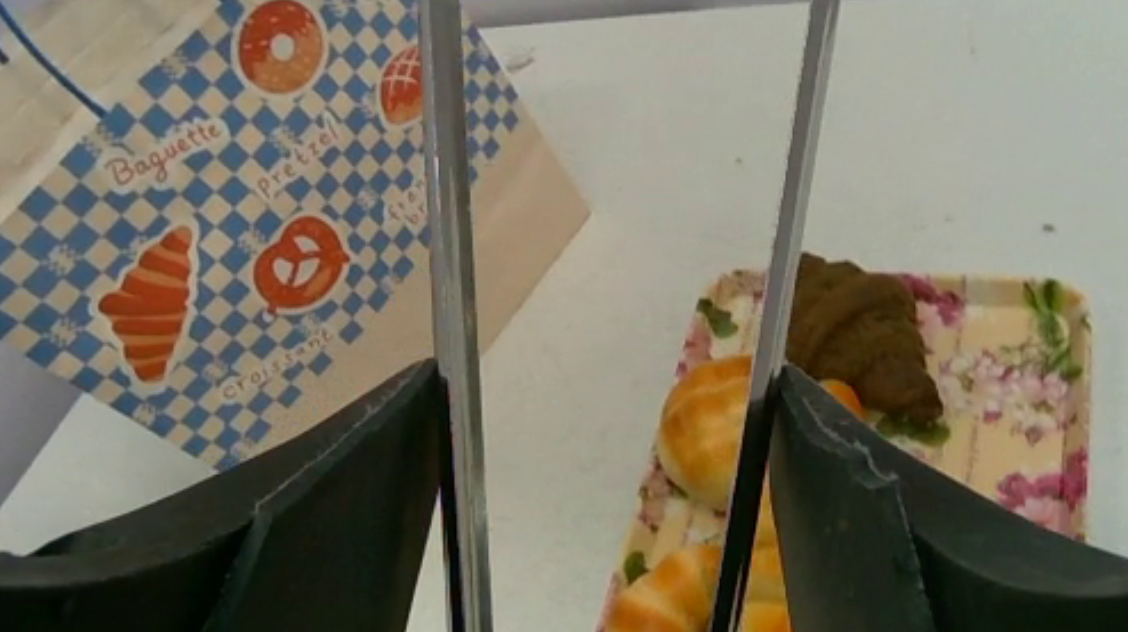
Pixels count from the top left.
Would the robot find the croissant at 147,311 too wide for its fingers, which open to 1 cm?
Yes
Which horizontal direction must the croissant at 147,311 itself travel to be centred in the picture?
right
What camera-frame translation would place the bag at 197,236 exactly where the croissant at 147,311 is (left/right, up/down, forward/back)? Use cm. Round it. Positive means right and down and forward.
[-2, 3, -1]
